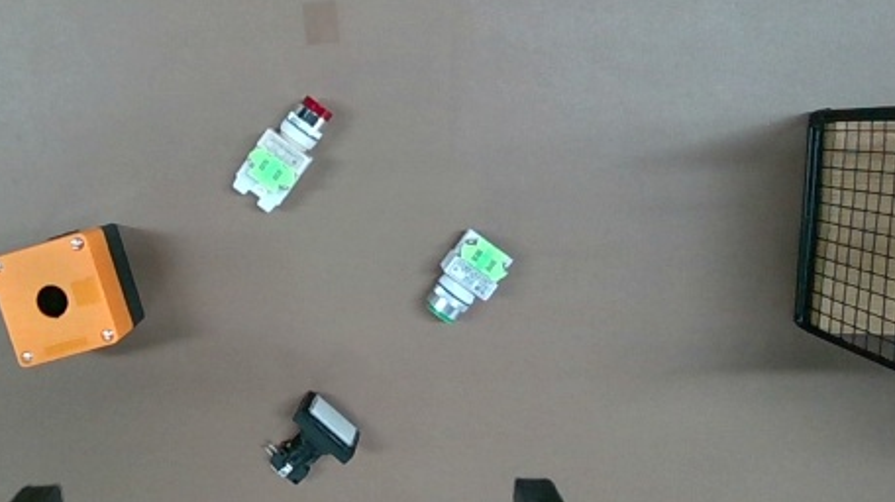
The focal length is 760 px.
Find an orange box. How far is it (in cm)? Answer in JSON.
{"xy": [67, 293], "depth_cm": 48.9}
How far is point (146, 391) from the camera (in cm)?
57.1
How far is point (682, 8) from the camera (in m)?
0.528
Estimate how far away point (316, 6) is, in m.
0.534
